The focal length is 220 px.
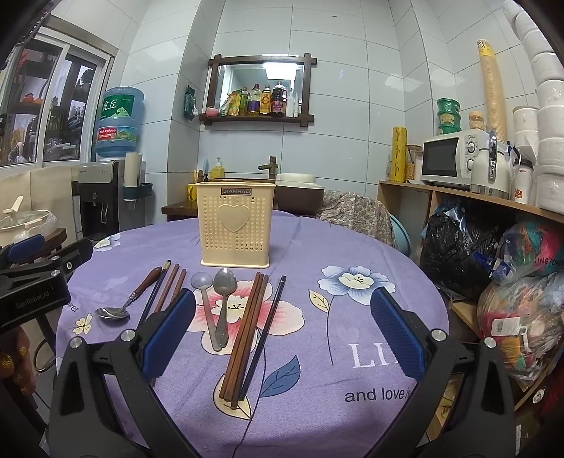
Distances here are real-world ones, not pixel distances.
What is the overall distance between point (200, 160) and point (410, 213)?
1.498 m

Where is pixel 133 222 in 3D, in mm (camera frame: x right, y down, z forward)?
(-814, -27, 976)

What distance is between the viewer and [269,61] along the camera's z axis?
120.2 centimetres

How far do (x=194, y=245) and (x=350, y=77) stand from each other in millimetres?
1526

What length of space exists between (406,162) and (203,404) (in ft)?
4.771

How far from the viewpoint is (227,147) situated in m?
1.393

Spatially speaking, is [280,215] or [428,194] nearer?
[280,215]

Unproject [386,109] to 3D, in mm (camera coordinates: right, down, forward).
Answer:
(758, -866, 1282)

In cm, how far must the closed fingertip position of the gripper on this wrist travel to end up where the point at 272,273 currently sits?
26.3

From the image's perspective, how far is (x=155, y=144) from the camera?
1002mm

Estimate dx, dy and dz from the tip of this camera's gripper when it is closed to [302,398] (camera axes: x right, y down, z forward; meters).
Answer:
(0.016, 0.111, 0.013)

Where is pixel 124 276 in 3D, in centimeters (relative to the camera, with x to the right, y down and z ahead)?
(-28.2, 8.8, 30.2)

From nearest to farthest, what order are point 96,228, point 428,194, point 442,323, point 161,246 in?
1. point 442,323
2. point 161,246
3. point 96,228
4. point 428,194

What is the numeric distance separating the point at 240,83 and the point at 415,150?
1272 mm

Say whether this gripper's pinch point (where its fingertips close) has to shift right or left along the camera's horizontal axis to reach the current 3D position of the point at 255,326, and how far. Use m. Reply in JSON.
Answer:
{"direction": "left", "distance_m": 0.035}

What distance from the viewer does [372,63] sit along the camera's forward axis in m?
1.192

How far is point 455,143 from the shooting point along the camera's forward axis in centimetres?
68.7

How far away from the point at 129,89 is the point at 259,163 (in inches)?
38.36

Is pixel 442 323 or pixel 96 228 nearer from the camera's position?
pixel 442 323

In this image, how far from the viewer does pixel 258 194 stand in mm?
369

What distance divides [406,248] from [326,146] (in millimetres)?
842

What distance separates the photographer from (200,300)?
283mm

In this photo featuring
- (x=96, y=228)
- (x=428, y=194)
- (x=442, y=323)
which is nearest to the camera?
(x=442, y=323)

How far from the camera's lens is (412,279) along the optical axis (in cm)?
36.5

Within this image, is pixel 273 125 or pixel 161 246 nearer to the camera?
pixel 161 246

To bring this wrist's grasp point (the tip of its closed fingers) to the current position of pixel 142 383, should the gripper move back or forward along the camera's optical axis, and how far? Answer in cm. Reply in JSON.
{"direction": "back", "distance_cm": 8.9}

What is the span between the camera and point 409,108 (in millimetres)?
1200
